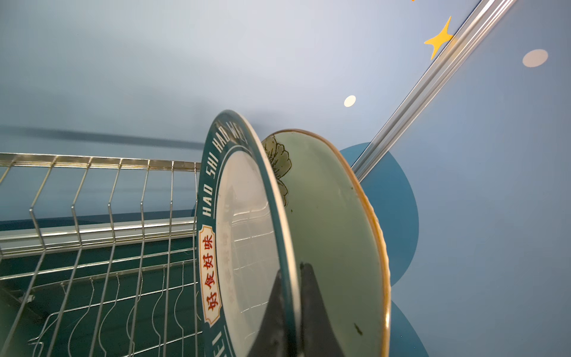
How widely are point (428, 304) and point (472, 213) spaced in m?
0.218

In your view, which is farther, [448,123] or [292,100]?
[448,123]

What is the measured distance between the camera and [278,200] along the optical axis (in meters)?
0.080

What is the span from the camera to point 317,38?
0.988 ft

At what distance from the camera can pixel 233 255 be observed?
196 mm

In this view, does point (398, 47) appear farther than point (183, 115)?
Yes

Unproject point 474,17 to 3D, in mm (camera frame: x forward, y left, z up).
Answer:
(362, -341, 246)

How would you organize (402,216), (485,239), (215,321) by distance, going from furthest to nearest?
(402,216) → (485,239) → (215,321)

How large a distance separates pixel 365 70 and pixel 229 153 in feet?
1.040

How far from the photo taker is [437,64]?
0.410 m

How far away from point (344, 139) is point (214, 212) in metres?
0.368

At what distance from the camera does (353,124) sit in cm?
46.3

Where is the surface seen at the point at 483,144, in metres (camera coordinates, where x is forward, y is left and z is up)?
(0.373, -0.366, 0.031)

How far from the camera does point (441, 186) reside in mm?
428

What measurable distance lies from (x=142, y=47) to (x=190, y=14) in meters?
0.068

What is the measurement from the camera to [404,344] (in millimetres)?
486

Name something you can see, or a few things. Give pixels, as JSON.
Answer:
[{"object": "lettered plate", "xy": [241, 222]}]

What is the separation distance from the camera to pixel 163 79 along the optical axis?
0.881ft
